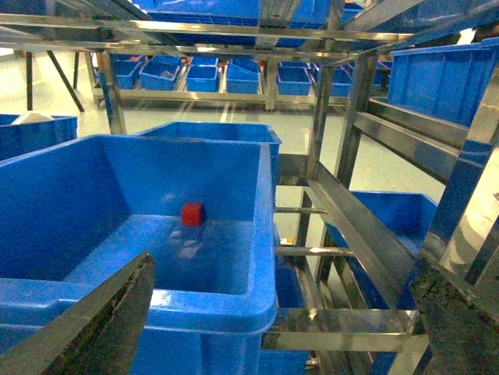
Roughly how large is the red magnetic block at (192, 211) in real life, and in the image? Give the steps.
Actual size ≈ 4.6 cm
Edges: (192, 202), (192, 225)
Apparent size = 225 - 202 = 23 px
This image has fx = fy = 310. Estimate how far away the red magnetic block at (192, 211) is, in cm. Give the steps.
Distance = focal length · actual size / apparent size = 310 · 4.6 / 23 = 62.0 cm
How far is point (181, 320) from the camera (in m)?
0.17
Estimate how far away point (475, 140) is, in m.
0.30
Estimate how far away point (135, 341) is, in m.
0.09
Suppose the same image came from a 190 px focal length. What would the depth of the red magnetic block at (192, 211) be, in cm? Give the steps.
Distance = focal length · actual size / apparent size = 190 · 4.6 / 23 = 38.0 cm
